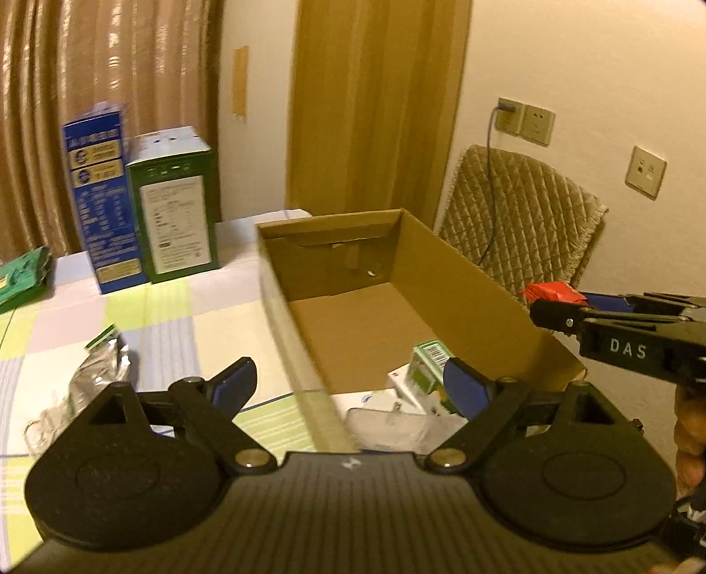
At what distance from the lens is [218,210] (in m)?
1.412

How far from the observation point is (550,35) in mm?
506

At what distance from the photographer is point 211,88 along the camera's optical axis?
43.00 inches

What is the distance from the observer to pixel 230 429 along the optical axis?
6.9 cm

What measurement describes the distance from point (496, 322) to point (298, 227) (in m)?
0.257

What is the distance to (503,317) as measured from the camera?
1.048ft

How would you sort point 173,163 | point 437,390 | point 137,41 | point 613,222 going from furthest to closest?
point 137,41 → point 613,222 → point 173,163 → point 437,390

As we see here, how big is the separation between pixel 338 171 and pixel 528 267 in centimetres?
49.5

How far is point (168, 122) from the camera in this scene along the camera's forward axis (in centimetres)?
106.8

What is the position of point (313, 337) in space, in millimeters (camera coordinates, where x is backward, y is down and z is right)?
(-422, 64, -51)

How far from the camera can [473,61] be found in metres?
0.717

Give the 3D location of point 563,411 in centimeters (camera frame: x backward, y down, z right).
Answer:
(-7.3, 3.4, 5.7)

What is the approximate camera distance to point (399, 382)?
0.336 m

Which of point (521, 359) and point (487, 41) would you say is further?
point (487, 41)

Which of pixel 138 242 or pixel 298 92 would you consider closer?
pixel 138 242

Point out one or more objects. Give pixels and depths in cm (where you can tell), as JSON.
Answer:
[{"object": "clear plastic case", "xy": [385, 427]}, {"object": "cardboard box", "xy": [470, 282], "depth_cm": 35.8}, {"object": "green carton", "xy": [428, 369], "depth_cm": 29.2}]

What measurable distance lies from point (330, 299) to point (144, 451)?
0.432m

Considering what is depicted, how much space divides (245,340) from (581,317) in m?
0.367
